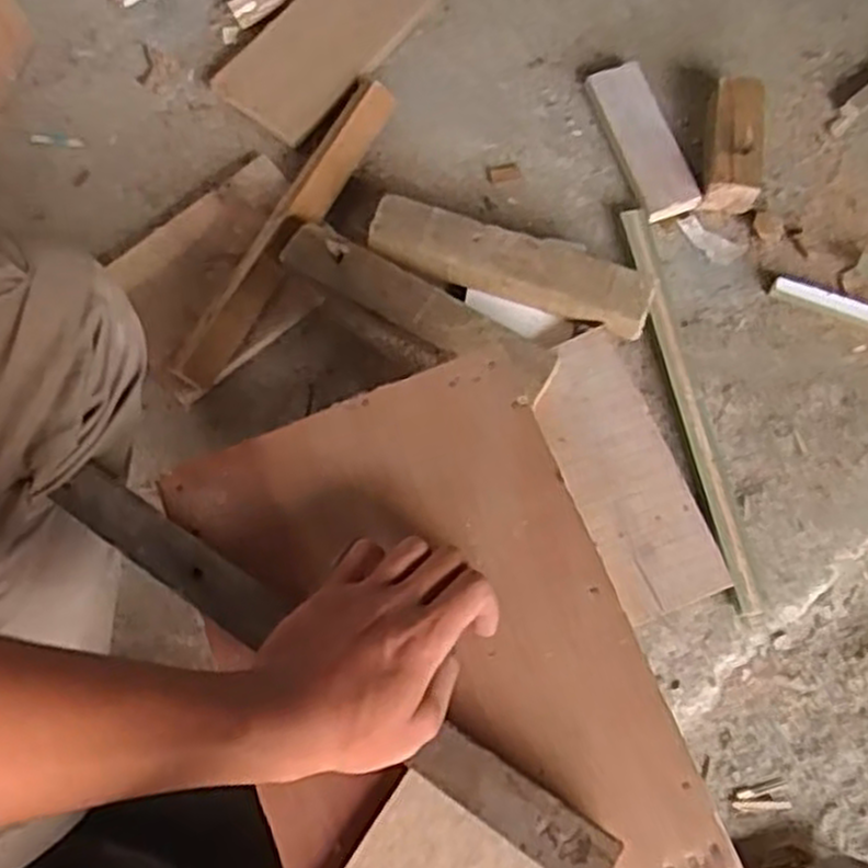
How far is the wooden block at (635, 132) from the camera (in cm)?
80.4
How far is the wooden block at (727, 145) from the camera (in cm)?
79.5
